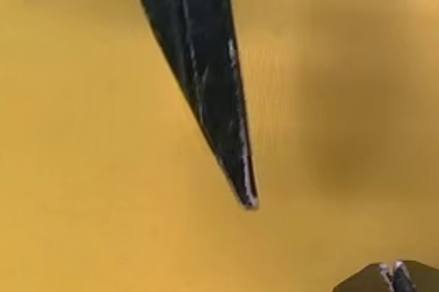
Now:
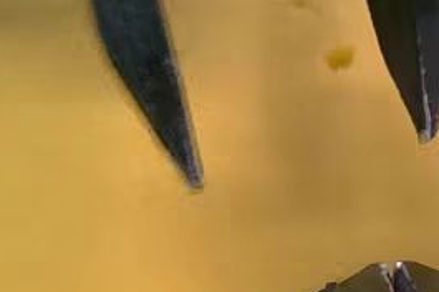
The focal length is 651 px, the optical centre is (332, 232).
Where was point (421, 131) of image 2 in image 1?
moved
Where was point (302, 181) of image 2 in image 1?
[390, 129]
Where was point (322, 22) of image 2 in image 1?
out of view
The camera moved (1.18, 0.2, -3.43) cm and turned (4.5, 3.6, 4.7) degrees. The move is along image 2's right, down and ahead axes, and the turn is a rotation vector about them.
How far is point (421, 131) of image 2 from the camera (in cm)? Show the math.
Match in image 1: it moved, so can't triangulate
Depth ≈ 17.7 cm
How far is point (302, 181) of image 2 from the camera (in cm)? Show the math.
Match in image 1: (390, 129)
Lens distortion: small
Without the rotation = (390, 129) rotated by (-4.5, -3.6, -4.7) degrees = (342, 178)
Disparity in x = 342 − 302 = 40 px
Pixels from centre = 342 − 332 = 10 px
Depth = (focal length × move right − pixels from centre × move ahead) / disparity = (651 × 1.18 − 10 × (-3.43)) / 40 = (768.18 − (-34.3)) / 40 = 802.48 / 40 = 20.1 cm
